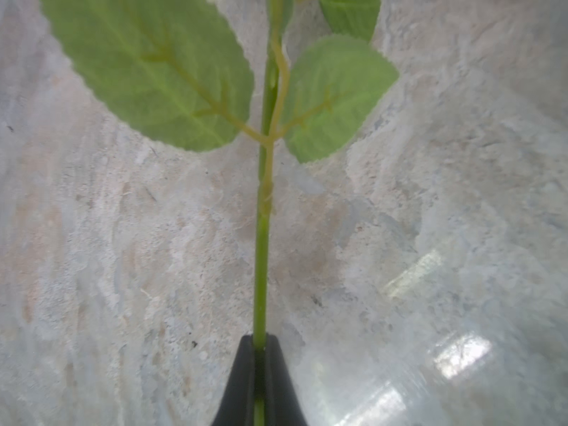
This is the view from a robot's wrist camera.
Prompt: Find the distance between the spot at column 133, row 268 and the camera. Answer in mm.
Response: 152 millimeters

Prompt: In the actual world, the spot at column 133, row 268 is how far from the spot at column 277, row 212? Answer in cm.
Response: 10.5 centimeters

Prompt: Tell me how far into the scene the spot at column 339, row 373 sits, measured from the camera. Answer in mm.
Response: 124 millimeters

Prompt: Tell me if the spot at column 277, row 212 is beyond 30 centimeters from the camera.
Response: No

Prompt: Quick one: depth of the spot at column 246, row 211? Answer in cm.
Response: 13.7 centimeters

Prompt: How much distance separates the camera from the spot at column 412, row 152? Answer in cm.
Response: 12.1 centimeters

